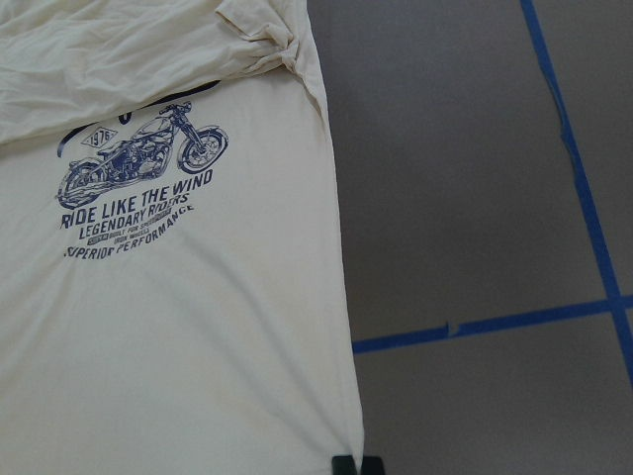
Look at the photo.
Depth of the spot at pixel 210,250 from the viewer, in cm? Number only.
40.3
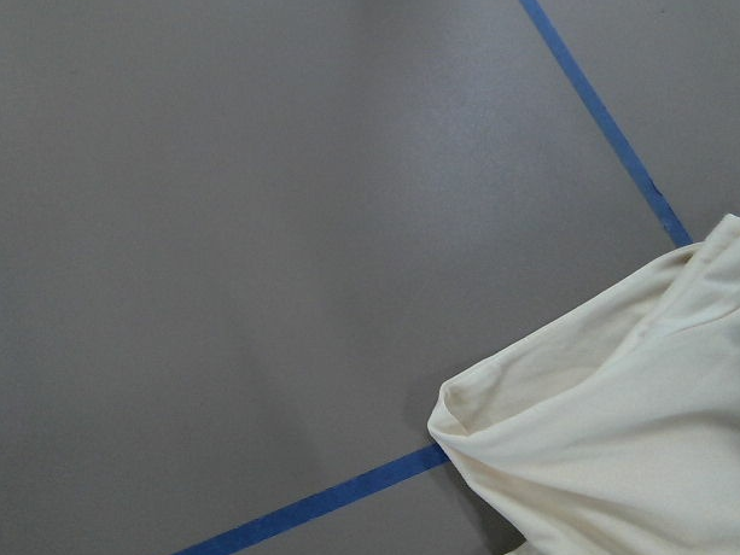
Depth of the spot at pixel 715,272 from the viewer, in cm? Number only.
28.9
